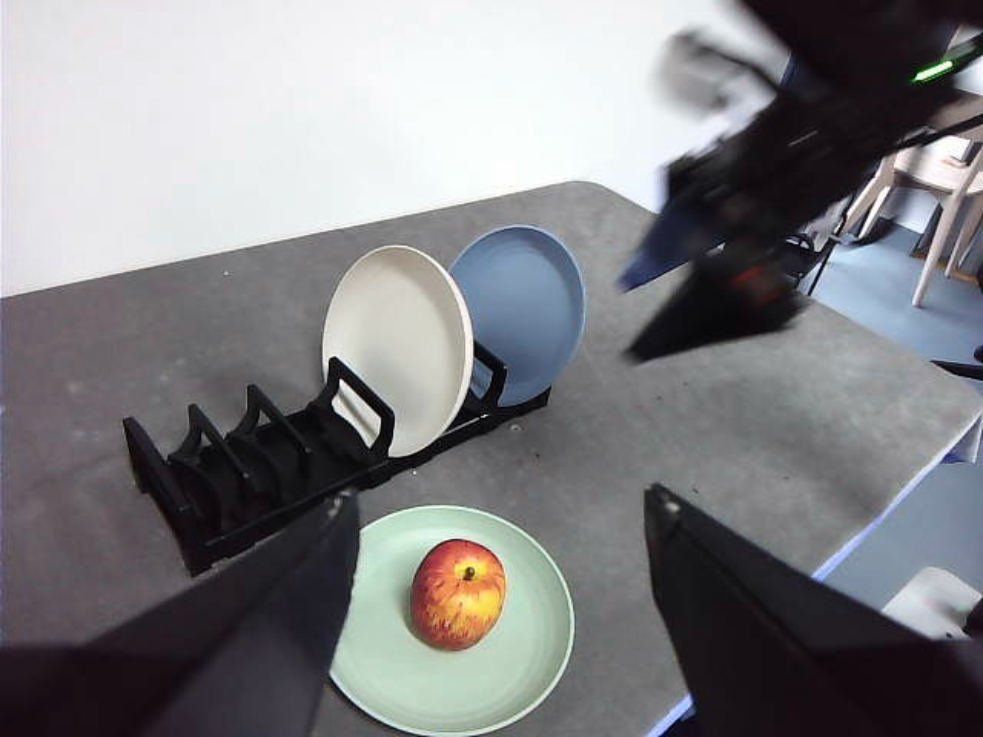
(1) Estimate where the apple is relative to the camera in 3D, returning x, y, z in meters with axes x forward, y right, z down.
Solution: (0.507, -0.032, 0.155)
